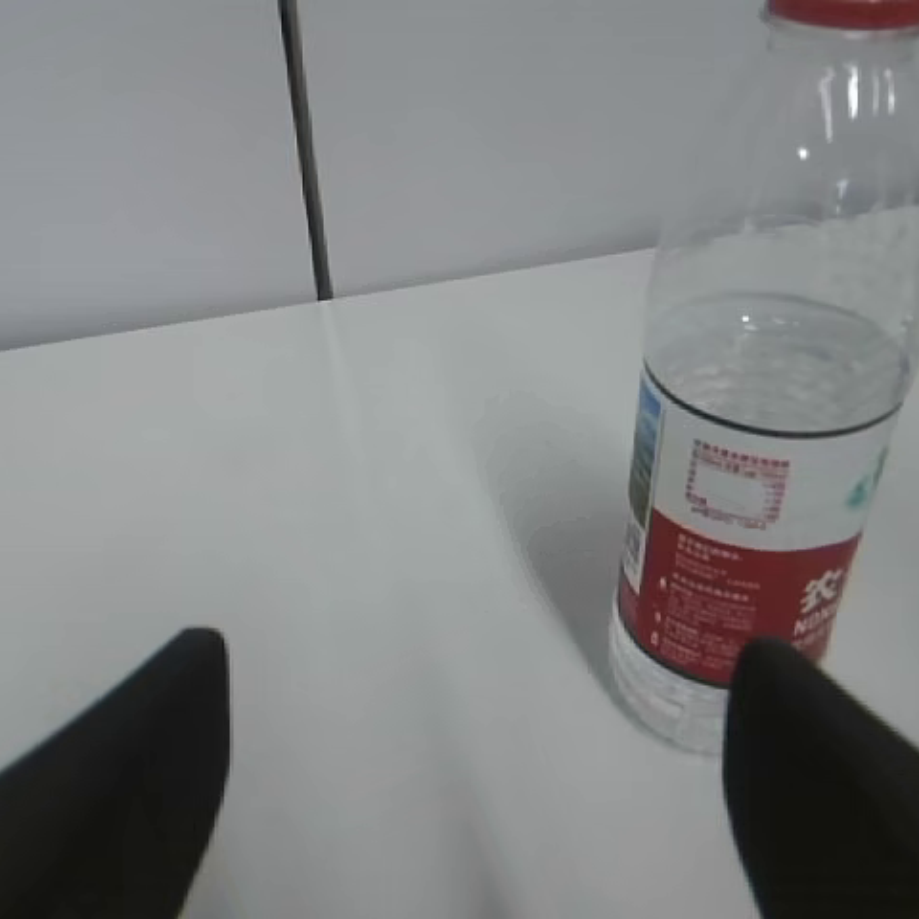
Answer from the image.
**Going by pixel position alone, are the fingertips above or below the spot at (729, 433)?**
below

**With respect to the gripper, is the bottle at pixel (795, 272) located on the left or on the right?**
right

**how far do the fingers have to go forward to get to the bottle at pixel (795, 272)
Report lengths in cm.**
9.5 cm

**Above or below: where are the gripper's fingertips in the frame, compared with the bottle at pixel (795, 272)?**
below

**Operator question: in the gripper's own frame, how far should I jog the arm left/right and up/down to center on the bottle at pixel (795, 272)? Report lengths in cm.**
right by 6.5 cm and up by 3.2 cm

